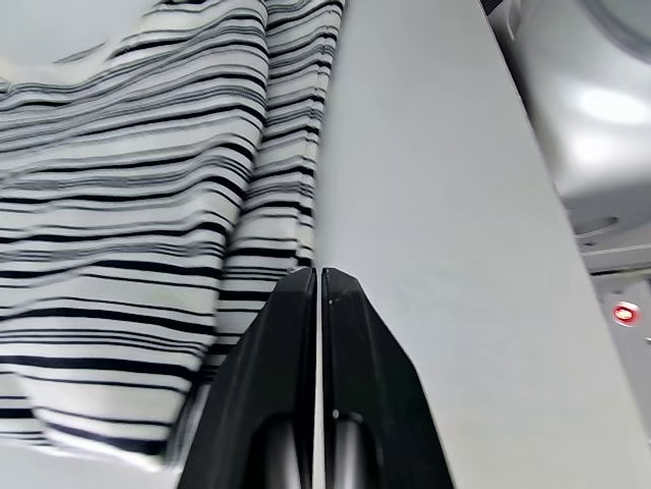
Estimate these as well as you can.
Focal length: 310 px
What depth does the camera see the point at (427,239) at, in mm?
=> 151 mm
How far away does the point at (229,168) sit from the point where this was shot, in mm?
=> 151 mm
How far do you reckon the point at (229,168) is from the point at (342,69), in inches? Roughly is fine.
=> 4 in
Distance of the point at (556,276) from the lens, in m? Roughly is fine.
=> 0.14 m
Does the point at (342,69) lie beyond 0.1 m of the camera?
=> Yes
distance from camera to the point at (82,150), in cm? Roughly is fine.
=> 19 cm
